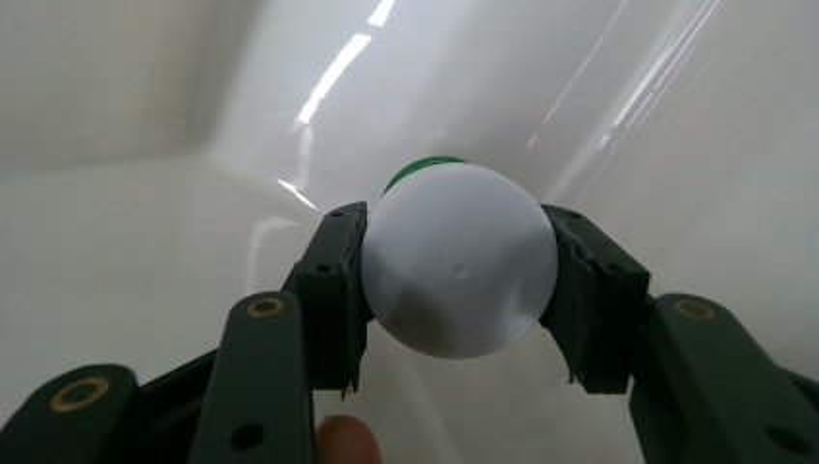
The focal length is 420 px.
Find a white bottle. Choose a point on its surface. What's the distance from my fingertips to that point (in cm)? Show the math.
Where the fingertips would meet: at (445, 260), depth ≈ 11.4 cm
White bottle: at (458, 250), depth ≈ 8.7 cm
Forward = object depth - fingertip depth = 8.7 - 11.4 = -2.7 cm
Right of the fingertips ≈ 0.1 cm
Down from the fingertips ≈ -0.4 cm
Distance = √(forward² + right² + down²) = √((-2.7)² + 0.1² + (-0.4)²) = 2.7 cm
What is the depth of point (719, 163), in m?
0.152
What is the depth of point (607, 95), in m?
0.147
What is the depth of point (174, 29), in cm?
14.5
